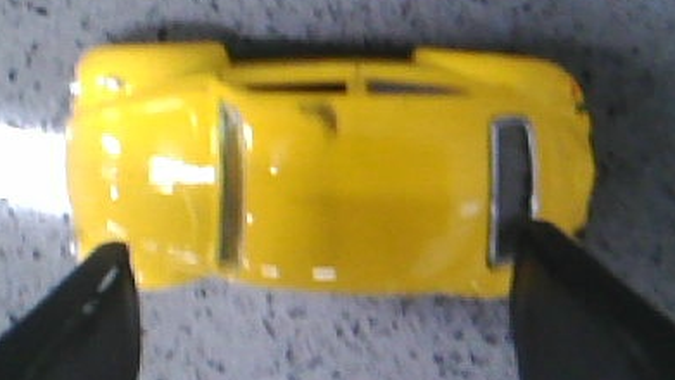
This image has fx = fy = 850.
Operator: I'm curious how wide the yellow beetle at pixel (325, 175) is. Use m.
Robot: 0.041
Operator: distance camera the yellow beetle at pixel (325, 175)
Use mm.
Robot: 146
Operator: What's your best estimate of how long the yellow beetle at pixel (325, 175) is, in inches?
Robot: 3.8
